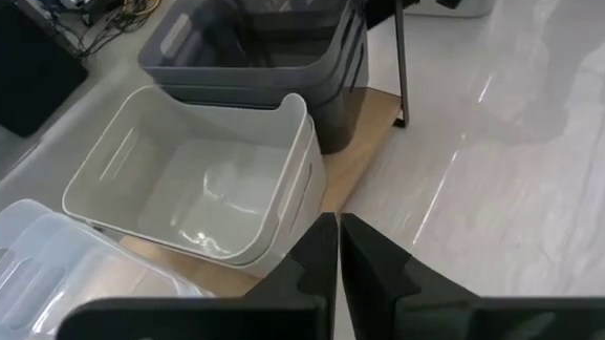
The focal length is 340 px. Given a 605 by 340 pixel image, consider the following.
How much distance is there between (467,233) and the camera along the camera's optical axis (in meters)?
0.32

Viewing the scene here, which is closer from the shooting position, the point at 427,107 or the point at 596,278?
the point at 596,278

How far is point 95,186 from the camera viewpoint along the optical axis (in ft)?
1.01

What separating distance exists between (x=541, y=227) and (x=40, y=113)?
107.65 inches

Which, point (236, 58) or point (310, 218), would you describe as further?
point (236, 58)

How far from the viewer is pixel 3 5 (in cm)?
190.0

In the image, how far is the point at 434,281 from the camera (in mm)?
63

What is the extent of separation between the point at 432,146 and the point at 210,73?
0.811 ft

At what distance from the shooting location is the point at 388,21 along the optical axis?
1.631 ft

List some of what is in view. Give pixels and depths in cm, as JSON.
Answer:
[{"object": "light grey basket", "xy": [195, 186], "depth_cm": 36.7}]

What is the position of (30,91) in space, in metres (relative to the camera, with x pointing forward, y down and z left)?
(2.123, -0.490, 1.701)

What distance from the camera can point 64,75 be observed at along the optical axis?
2.22m

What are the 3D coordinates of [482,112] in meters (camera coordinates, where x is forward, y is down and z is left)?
(0.379, -0.065, -0.204)

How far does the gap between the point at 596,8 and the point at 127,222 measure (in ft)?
1.92

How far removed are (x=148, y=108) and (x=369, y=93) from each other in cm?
23.7

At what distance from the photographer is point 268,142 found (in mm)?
353

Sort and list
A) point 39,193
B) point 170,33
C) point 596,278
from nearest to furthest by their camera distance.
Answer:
1. point 596,278
2. point 170,33
3. point 39,193

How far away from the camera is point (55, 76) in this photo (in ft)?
7.17
